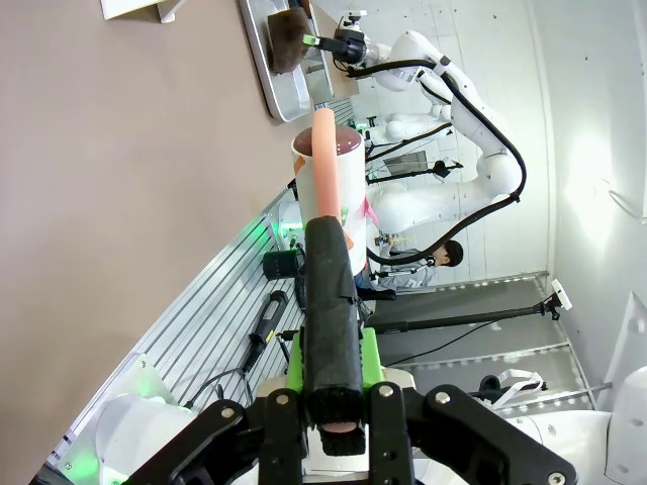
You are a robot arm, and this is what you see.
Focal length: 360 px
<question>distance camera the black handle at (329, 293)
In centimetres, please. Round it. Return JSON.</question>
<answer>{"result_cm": 14}</answer>
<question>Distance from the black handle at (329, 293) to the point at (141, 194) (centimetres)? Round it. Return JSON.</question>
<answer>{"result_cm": 33}</answer>
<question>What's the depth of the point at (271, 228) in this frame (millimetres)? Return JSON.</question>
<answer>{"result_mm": 1049}</answer>
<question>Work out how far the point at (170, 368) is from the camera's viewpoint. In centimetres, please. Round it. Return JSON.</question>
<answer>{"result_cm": 57}</answer>
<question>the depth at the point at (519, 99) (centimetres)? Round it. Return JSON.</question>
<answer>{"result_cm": 318}</answer>
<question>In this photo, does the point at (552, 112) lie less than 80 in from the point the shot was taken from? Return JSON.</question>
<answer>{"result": false}</answer>
